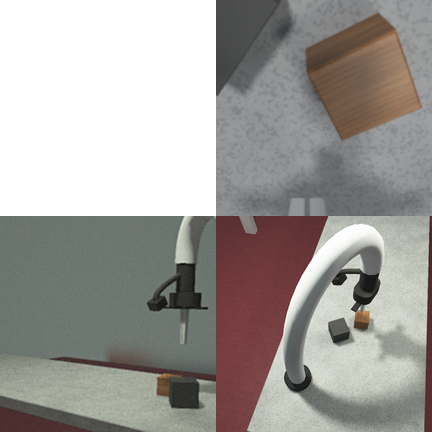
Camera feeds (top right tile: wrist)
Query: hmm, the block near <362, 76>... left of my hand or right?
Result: Right
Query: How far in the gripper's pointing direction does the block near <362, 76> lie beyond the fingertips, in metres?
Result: About 0.085 metres
